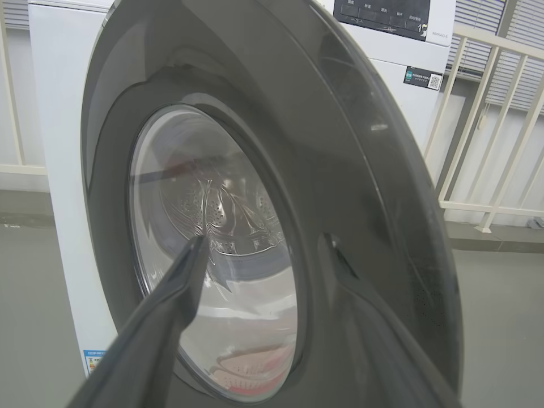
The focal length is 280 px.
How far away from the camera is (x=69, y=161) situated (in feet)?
1.327

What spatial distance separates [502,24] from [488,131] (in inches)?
22.50

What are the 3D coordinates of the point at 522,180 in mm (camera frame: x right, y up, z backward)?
(1635, 155, -1793)

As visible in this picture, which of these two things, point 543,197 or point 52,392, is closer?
point 52,392

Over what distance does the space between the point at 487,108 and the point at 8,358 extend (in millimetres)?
2357

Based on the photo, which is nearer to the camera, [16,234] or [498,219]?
[16,234]

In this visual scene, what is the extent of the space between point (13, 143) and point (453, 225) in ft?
8.341

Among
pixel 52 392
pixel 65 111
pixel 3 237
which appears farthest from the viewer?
pixel 3 237

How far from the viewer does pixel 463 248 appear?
5.454ft

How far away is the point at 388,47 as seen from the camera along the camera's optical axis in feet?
1.431

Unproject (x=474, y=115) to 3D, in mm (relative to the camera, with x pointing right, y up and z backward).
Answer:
(1167, 507, -1610)

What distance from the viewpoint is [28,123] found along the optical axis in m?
1.205

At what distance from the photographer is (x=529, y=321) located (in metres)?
1.072

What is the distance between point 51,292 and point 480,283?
1780mm

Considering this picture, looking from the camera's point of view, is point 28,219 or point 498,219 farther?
point 498,219

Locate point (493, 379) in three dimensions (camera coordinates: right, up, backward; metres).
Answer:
(0.657, -0.517, -0.771)

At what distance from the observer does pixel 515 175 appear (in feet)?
5.806

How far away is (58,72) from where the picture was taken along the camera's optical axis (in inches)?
14.64

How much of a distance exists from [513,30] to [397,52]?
172.3cm

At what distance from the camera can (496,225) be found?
6.226ft

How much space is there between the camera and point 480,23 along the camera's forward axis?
146.5cm

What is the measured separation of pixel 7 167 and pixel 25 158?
0.088m

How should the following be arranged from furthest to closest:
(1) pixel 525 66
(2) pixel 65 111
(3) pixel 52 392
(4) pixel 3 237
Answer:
(1) pixel 525 66 > (4) pixel 3 237 > (3) pixel 52 392 > (2) pixel 65 111
